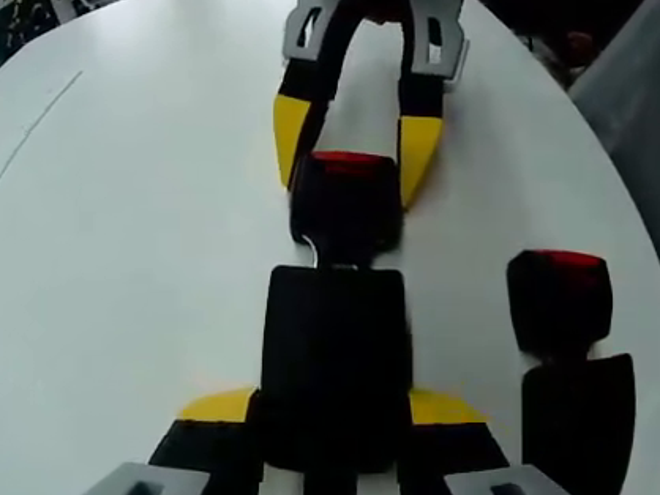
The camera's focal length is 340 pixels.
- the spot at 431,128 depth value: 15.1 centimetres
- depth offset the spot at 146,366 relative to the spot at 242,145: -7.0 centimetres
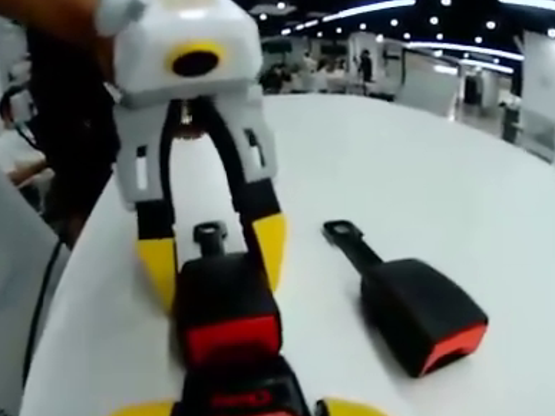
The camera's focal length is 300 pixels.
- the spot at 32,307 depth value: 16.8 centimetres
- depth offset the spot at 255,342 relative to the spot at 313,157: -33.5 centimetres
